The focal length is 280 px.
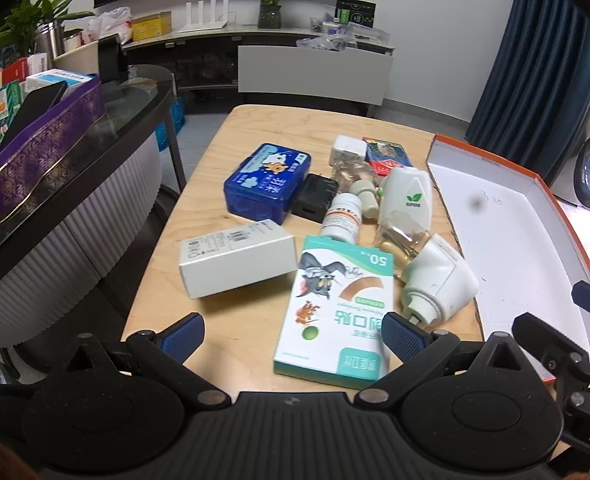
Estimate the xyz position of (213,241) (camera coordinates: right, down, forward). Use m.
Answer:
(-0.055, -0.007, 0.184)

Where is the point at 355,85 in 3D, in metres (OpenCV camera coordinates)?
(0.248, -0.666, 0.937)

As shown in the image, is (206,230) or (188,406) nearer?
(188,406)

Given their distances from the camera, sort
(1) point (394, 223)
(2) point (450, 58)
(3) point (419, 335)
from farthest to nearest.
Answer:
(2) point (450, 58) > (1) point (394, 223) > (3) point (419, 335)

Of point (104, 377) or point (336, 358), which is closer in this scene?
point (104, 377)

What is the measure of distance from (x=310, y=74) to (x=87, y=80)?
35.02 inches

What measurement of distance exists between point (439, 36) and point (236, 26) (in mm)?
1078

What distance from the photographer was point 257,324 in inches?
7.50

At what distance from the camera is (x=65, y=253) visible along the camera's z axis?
10.56 inches

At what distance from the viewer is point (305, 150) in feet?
1.114

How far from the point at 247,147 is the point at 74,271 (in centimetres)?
29.8

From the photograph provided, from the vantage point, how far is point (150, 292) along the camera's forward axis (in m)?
0.197

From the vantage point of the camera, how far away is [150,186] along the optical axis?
43.8 cm

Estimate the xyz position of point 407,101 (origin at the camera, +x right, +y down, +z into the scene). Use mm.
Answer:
(698, -920, 1400)

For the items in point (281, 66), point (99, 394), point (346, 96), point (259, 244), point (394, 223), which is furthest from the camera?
point (346, 96)

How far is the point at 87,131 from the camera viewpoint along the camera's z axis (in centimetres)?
24.7

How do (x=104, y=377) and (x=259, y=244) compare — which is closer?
(x=104, y=377)

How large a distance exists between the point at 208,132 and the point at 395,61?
109.7cm

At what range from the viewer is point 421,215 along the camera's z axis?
225 millimetres

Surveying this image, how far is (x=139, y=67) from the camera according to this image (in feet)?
1.474

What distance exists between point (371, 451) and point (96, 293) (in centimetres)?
49.6

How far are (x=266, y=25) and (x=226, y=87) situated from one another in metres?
0.346

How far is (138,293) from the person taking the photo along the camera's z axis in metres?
0.195
